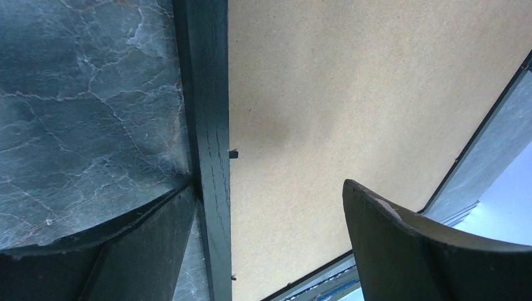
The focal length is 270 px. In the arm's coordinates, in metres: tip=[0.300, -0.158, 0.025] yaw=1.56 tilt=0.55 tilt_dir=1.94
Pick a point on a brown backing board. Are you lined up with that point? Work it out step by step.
Brown backing board: at (368, 79)
Spot straight below the gripper: (254, 168)
Offset right in the image ≈ 0.079 m
Offset up in the image ≈ 0.038 m
Image right, in the arm's axes = (cos(yaw), sin(yaw)) = (cos(1.56), sin(1.56)) = (0.011, 1.000)
Image up, in the arm's axes = (-sin(yaw), cos(yaw)) = (-1.000, 0.011)
Move = offset right · image right + offset up · image up = 0.079 · (0.011, 1.000) + 0.038 · (-1.000, 0.011) = (-0.037, 0.079) m
Goal = tip + move = (0.300, -0.158) + (-0.037, 0.079) = (0.263, -0.079) m
Length of the move = √((-0.037)² + 0.079²) = 0.087 m
Lined up (within 0.02 m)? 0.087 ≥ 0.02, so no
